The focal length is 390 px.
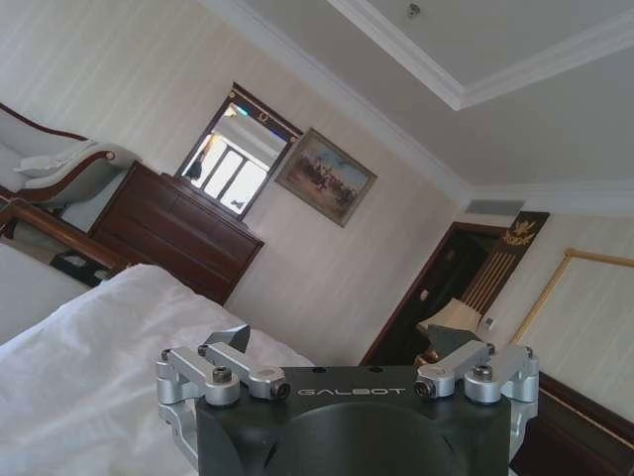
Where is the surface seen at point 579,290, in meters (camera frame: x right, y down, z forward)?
(1.571, 0.286, 2.346)

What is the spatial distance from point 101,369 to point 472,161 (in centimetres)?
341.3

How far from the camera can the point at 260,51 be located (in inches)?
135.78

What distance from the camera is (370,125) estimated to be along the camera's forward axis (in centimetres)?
374.6

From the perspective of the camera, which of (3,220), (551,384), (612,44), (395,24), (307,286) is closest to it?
(3,220)

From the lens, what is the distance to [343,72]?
3.401m

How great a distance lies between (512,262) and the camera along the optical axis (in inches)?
115.44

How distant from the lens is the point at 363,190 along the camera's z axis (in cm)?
380.8

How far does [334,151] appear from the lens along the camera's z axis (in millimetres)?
3698

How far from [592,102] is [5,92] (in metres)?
4.065

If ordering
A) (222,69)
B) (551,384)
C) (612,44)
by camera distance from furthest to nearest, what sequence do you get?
(222,69), (551,384), (612,44)

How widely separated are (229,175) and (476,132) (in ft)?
6.855

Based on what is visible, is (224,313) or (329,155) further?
(329,155)

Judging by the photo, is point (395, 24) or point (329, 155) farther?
point (329, 155)

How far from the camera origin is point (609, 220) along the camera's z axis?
2.446 m

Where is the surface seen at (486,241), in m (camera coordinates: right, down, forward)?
(1.555, -0.013, 3.615)

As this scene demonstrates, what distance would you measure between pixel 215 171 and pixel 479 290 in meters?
2.432

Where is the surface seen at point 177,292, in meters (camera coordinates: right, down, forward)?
(-0.543, 0.189, 1.497)

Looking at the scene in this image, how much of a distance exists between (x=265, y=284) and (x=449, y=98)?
221.8cm

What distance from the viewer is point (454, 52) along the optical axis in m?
2.505

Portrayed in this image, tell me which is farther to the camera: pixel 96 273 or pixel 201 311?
pixel 96 273

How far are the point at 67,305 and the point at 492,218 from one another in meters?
3.385

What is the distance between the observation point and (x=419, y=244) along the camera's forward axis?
13.171 ft
